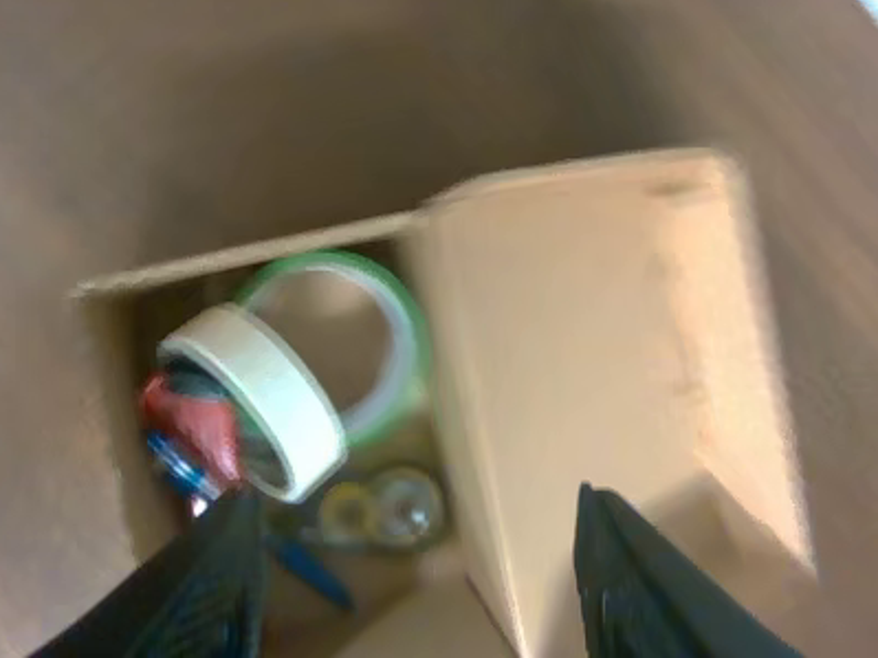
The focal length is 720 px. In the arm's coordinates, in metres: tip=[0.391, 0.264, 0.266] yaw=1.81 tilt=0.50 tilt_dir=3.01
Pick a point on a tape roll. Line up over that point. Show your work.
Tape roll: pixel (225, 340)
Spot straight below the gripper: (319, 348)
Gap right in the image ≈ -0.041 m
Gap up in the image ≈ 0.010 m
Image right, in the arm's axes = (cos(yaw), sin(yaw)) = (cos(1.81), sin(1.81)) = (-0.237, 0.972)
Image up, in the arm's axes = (-sin(yaw), cos(yaw)) = (-0.972, -0.237)
Move = gap right · image right + gap up · image up = -0.041 · (-0.237, 0.972) + 0.010 · (-0.972, -0.237) = (0.000, -0.042) m
Goal = tip + move = (0.391, 0.264) + (0.000, -0.042) = (0.391, 0.222) m
Length of the move = √(0.000² + (-0.042)²) = 0.042 m
Already lined up (within 0.02 m)? 0.042 ≥ 0.02, so no
